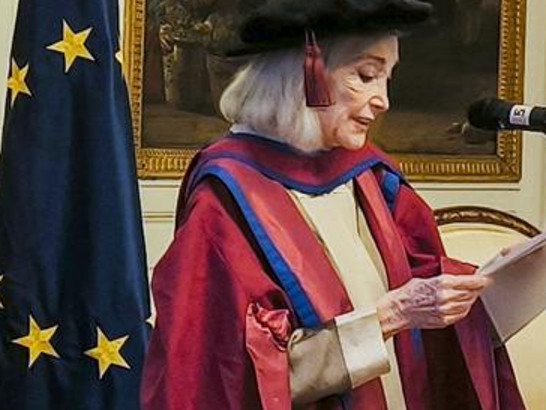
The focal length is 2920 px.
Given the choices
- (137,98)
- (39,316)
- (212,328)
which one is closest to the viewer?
(212,328)

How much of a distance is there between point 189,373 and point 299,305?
0.96 ft

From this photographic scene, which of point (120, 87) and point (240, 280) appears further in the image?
point (120, 87)

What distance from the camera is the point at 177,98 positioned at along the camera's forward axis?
27.6 ft

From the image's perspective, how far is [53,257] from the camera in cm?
668

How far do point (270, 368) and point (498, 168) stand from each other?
4125 mm

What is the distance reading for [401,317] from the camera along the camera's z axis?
18.8ft

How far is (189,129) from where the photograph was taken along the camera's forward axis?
845 centimetres

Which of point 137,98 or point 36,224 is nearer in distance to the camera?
point 36,224

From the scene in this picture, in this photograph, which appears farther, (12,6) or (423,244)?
(12,6)

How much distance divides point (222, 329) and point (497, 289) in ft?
2.46

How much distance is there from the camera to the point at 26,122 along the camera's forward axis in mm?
6705

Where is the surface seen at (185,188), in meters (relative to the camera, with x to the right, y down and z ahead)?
(-0.18, -0.03, 6.01)

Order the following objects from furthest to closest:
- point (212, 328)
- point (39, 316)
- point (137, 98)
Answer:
point (137, 98), point (39, 316), point (212, 328)

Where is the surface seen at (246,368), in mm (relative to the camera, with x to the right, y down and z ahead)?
(-51, 317, 5665)

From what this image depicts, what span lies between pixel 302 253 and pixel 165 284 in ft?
1.04

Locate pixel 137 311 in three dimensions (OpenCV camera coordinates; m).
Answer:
(-0.31, 0.25, 6.76)

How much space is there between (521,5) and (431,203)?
76cm

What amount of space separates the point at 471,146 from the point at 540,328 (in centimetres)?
159

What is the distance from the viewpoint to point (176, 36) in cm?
836

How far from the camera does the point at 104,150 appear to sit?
672 cm

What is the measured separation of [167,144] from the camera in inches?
330

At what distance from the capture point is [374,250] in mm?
6137
